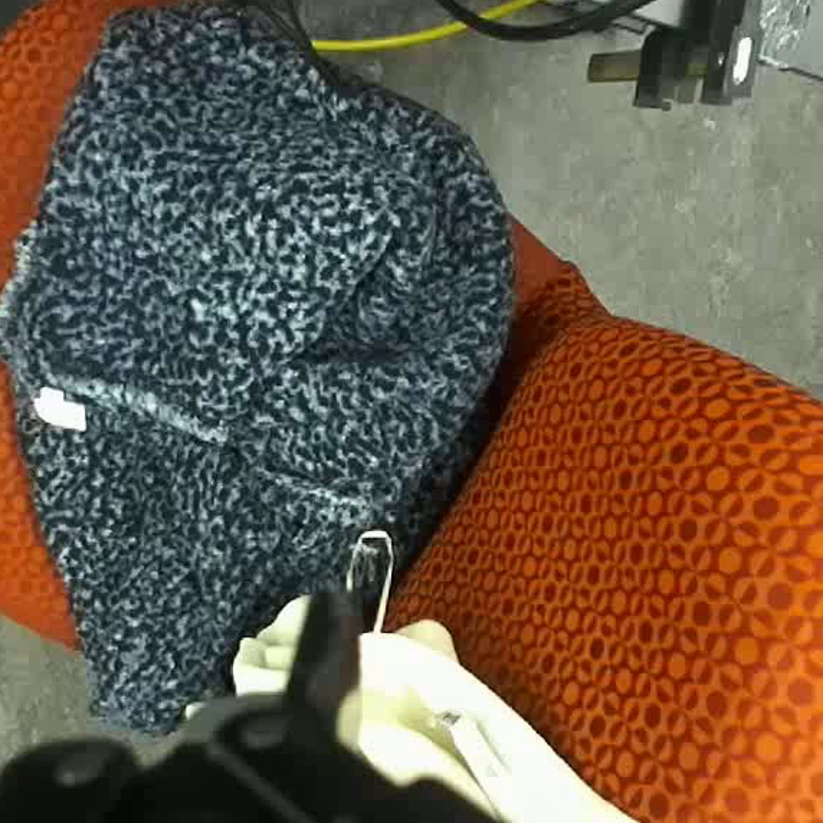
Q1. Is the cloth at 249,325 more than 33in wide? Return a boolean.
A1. false

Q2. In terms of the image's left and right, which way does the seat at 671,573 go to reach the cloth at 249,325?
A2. left

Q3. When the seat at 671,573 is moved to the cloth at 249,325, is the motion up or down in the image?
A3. up

